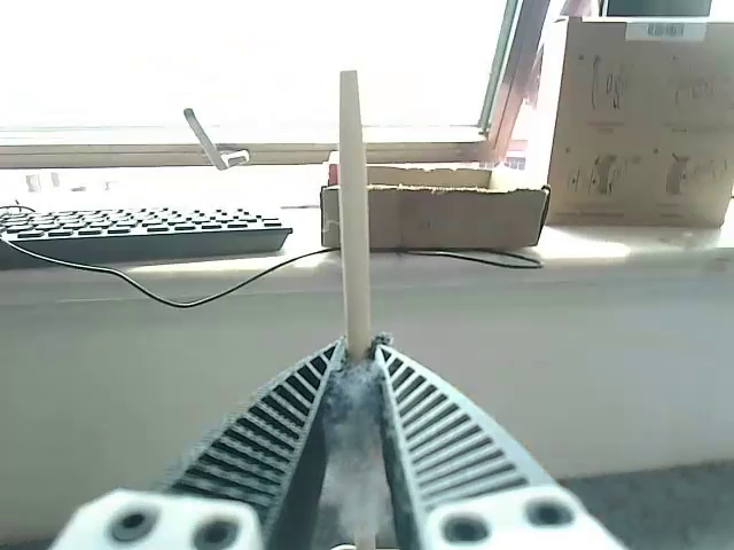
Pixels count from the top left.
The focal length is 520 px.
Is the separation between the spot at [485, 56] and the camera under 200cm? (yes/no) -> Yes.
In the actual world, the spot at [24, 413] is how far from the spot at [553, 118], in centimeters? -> About 55.8cm.
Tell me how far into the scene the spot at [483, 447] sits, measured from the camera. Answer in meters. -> About 0.092m.
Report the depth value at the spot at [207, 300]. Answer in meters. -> About 0.418m.
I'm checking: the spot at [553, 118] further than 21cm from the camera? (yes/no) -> Yes.
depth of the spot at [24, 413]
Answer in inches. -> About 17.5in.
